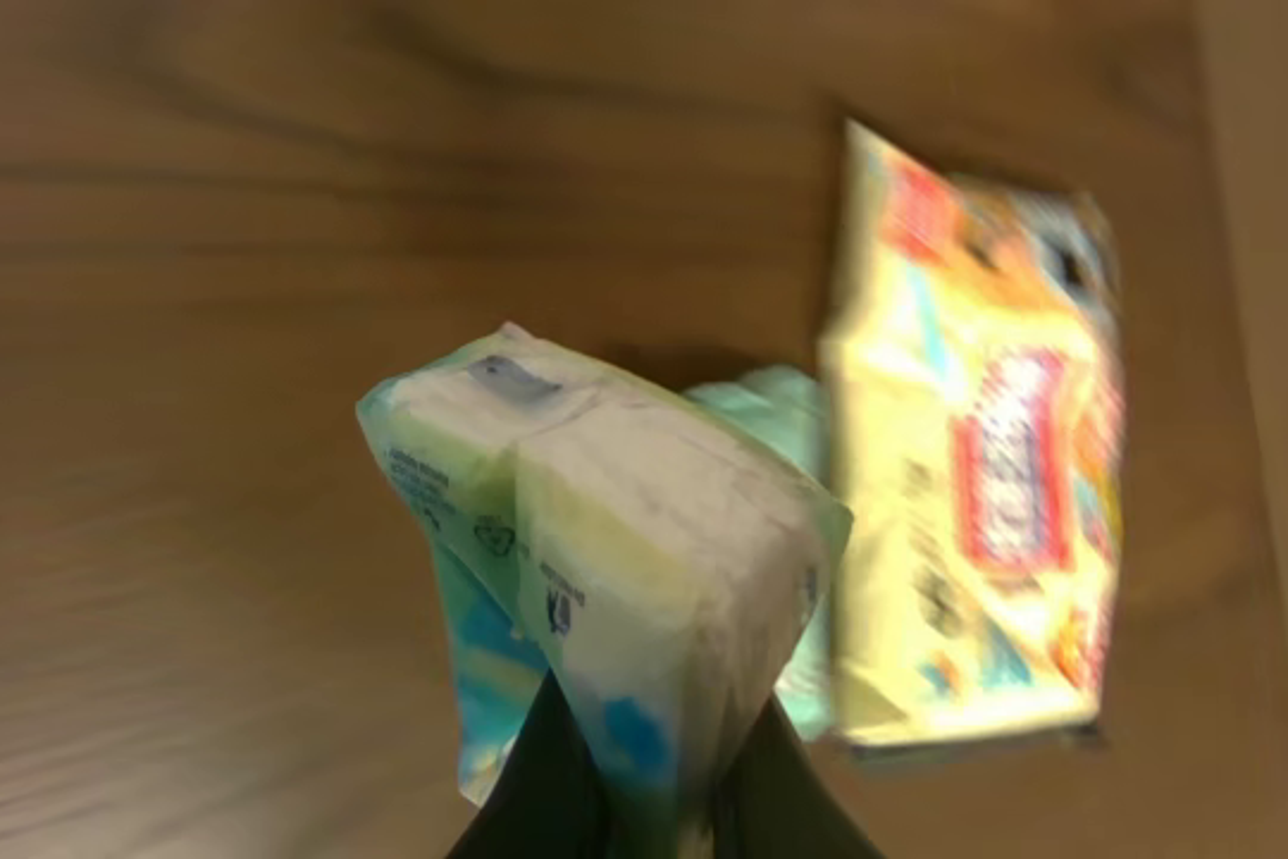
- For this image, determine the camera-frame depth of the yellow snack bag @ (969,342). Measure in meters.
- 0.26 meters
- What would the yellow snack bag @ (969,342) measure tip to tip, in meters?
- 0.19 meters
